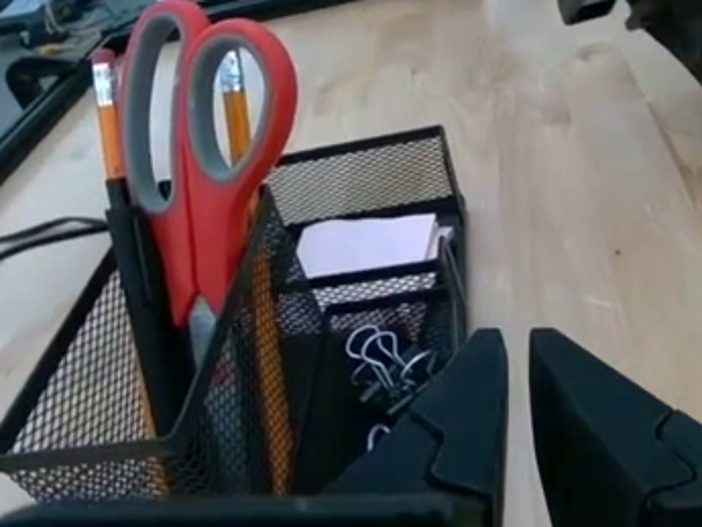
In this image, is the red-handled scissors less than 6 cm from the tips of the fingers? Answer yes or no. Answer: No
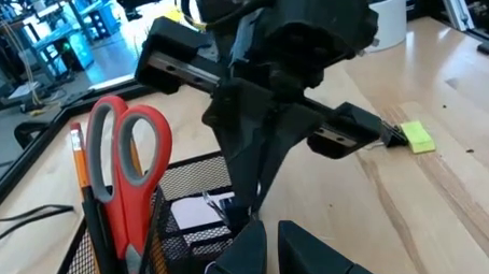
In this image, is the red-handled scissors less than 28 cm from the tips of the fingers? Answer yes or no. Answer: Yes
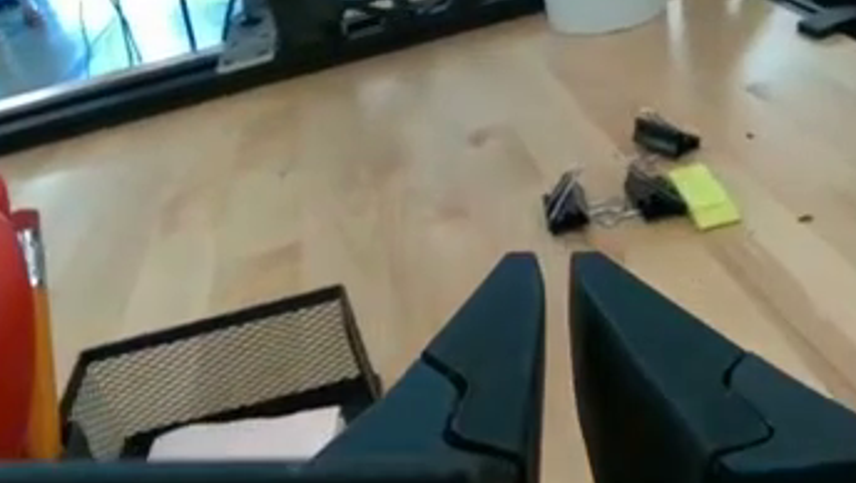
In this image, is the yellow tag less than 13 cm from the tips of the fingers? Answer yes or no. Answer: No
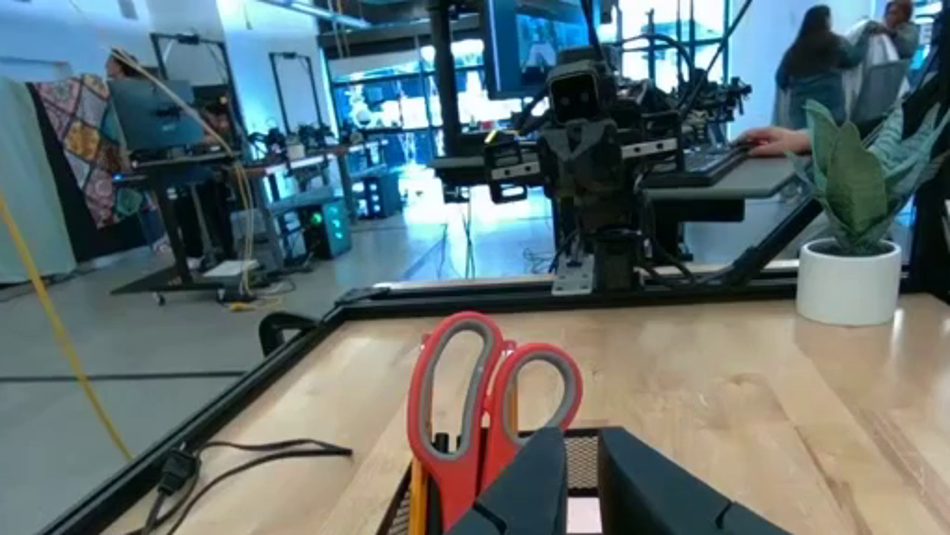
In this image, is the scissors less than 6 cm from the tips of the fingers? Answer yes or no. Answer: No
